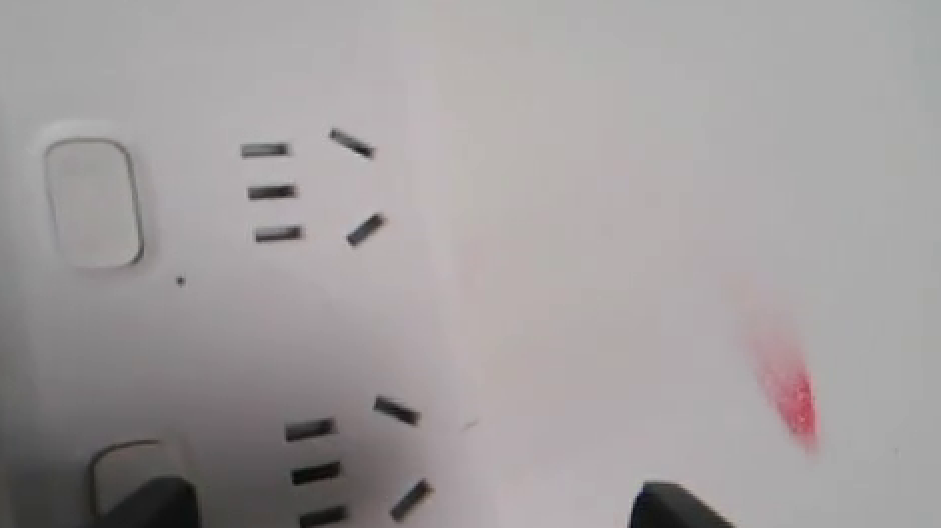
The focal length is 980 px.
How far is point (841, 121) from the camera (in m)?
0.239
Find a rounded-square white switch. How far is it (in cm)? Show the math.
Pixel: (91, 173)
Opposite edges: (86, 140), (101, 268)
Apparent span = √((101 - 86)² + (268 - 140)²) = 129 px
Physical span ≈ 1.7 cm
Depth = focal length · physical span / apparent span = 980 · 1.7 / 129 = 12.9 cm
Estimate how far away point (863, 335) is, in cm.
23.5
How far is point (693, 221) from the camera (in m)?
0.216
